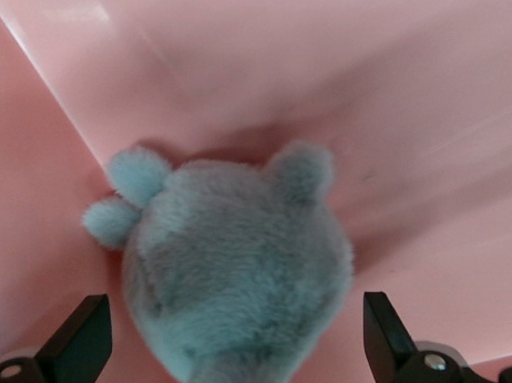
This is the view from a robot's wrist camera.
Robot, how far are your fingertips from the teal plush toy @ (236, 267)? Round it.
3 centimeters
